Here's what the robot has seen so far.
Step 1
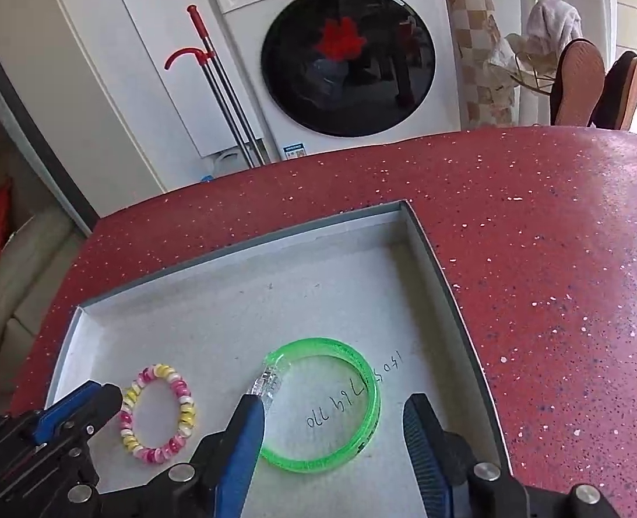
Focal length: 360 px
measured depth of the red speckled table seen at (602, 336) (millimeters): 160
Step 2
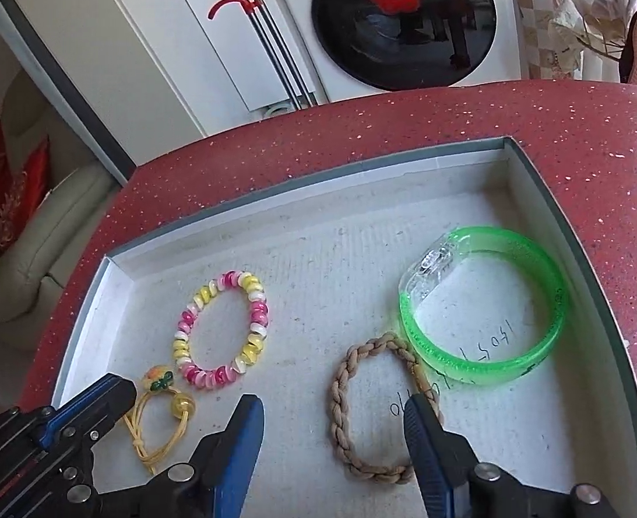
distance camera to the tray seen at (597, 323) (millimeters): 99
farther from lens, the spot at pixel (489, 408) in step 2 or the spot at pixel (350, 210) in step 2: spot at pixel (350, 210) in step 2
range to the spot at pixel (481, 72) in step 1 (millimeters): 947
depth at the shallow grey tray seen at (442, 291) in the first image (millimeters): 180
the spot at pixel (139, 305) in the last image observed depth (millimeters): 240
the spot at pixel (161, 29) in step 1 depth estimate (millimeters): 843
